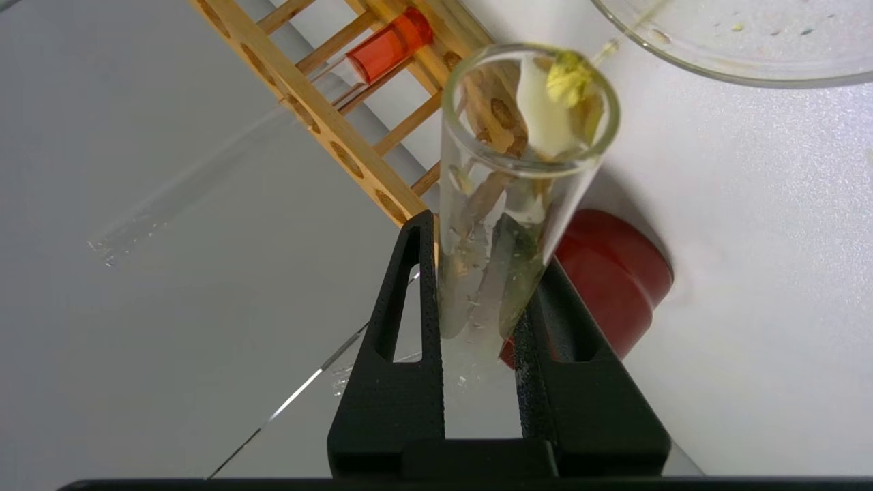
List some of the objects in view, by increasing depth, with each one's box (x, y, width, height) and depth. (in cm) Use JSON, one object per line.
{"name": "clear glass dish", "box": [592, 0, 281, 88], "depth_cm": 8.7}
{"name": "wooden test tube rack", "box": [190, 0, 329, 226], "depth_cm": 20.3}
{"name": "red plastic cup", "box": [556, 209, 116, 149], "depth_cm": 22.1}

